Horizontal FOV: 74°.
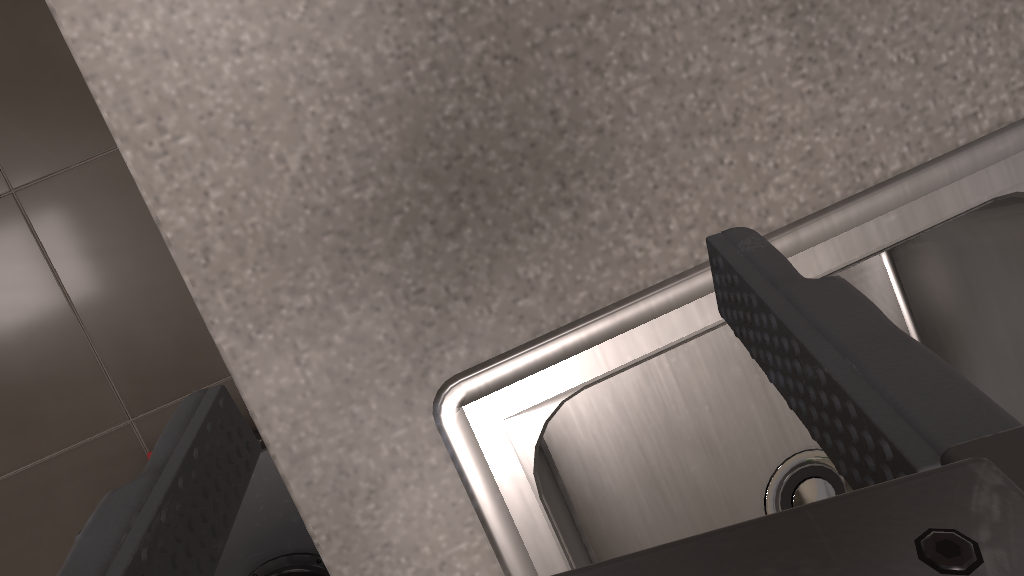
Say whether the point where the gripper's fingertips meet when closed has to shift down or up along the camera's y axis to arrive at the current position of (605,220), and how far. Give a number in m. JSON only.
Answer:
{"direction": "up", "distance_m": 0.052}

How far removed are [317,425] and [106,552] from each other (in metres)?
0.27

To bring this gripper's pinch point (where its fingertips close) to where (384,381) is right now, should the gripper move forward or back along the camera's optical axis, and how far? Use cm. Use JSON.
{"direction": "forward", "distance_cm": 22.7}

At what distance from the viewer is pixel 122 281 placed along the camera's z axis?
4.010ft

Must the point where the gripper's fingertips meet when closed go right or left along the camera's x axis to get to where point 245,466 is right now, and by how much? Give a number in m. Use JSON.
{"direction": "left", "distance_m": 0.050}

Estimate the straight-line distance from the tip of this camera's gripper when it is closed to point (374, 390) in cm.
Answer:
24.1

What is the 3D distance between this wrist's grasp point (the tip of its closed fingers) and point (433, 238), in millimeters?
231

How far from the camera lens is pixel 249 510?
0.98m

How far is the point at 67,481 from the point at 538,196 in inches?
49.53

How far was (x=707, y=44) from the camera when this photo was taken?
38.7cm

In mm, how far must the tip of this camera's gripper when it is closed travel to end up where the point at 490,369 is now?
232

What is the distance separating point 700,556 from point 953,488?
24 millimetres

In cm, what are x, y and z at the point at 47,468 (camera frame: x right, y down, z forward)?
(-84.6, 32.9, 123.3)

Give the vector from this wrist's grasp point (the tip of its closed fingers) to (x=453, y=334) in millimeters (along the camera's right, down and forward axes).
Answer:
(-24, 13, 230)

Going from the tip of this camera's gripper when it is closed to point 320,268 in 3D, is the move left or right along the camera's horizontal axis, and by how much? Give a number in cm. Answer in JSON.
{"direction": "left", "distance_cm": 9.6}

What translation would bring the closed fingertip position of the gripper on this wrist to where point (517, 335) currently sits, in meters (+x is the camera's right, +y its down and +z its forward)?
(0.012, 0.014, 0.234)

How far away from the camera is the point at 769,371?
0.415 feet

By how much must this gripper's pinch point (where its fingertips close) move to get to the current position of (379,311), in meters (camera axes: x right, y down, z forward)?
(-0.065, 0.000, 0.224)

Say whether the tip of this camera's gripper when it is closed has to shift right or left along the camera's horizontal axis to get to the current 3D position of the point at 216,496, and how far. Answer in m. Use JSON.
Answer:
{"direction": "left", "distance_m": 0.051}

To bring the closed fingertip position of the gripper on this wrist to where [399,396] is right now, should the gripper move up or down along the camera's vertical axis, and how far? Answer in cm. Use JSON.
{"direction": "down", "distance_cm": 4.8}
